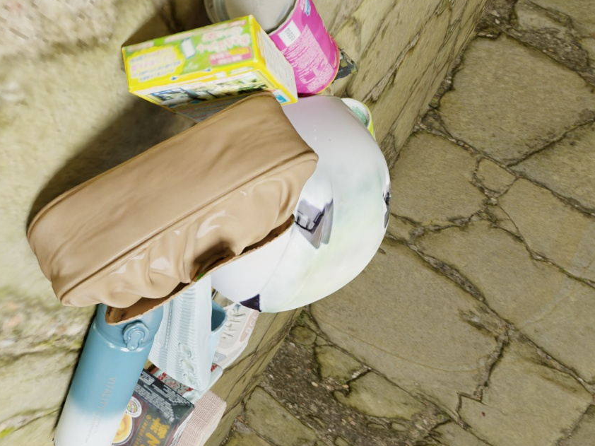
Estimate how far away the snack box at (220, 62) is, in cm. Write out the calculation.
Edges: (129, 91), (287, 60)
Actual span ≈ 11.4 cm
Span in the image = sqrt((287 - 129)^2 + (91 - 60)^2) = 161 px
Focal length ≈ 650 px
Depth = focal length * actual span / span in the image = 650 * 11.4 / 161 = 46.0 cm
